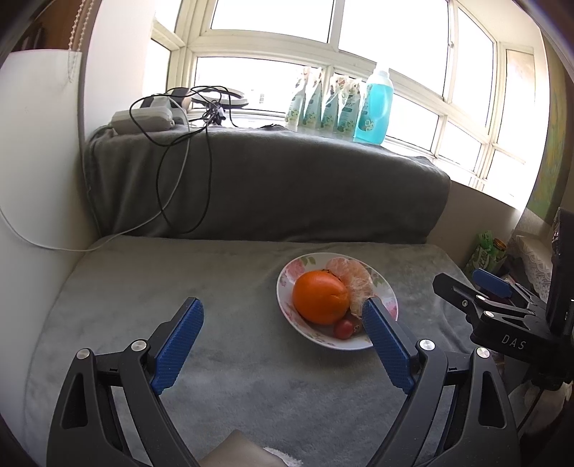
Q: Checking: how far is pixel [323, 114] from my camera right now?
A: 677 millimeters
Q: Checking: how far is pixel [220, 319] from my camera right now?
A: 264 millimeters
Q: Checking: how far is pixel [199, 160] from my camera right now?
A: 327 millimeters
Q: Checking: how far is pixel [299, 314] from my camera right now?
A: 269 millimeters
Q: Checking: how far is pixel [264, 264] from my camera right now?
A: 361 millimeters
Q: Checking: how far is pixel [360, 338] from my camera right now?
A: 244 millimeters
